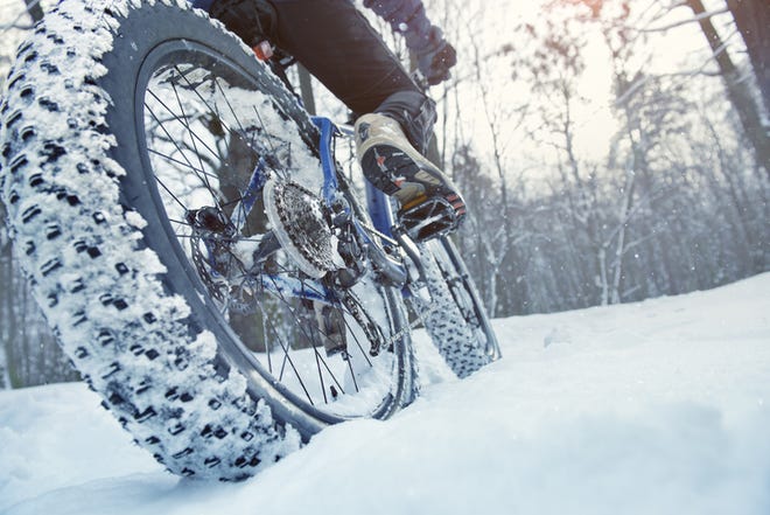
Seen from the camera, the surface at [18, 176] lies at a depth of 20.2 in.
Of the cyclist boot and the bicycle cassette, the camera is farther from the cyclist boot.
In this image, the depth of the dark glove is roughly 49.1 in.
